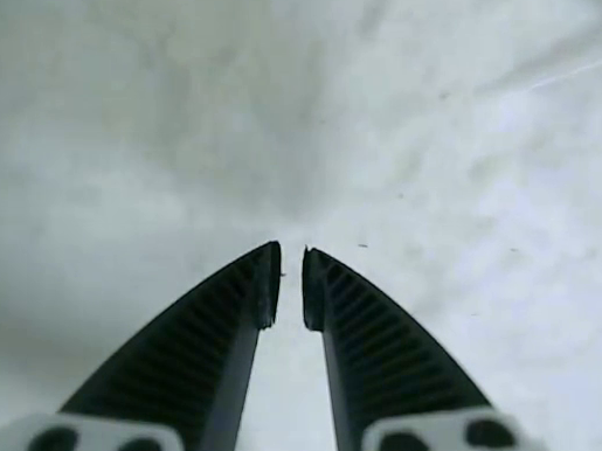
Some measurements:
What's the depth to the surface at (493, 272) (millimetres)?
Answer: 140mm.
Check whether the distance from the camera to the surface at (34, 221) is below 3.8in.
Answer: No.
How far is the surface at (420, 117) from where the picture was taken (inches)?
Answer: 5in.
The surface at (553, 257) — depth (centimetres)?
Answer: 14cm.
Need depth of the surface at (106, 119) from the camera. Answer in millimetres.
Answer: 129mm.
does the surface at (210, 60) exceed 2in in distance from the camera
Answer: Yes.
